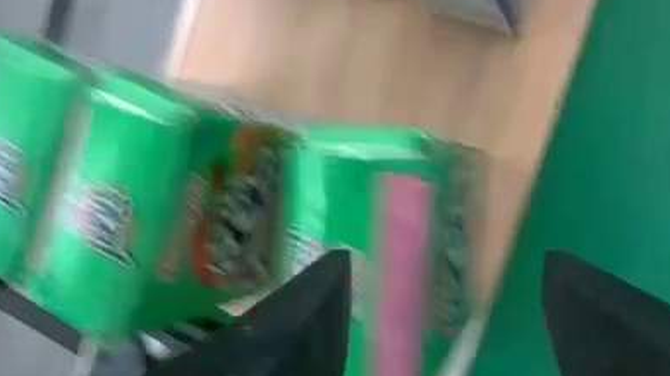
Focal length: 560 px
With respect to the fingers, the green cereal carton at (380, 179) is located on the left.
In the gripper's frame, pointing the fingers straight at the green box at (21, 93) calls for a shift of 124 mm left and 22 mm up.
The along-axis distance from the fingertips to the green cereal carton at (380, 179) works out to 31 mm.
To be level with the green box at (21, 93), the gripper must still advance 68 mm.
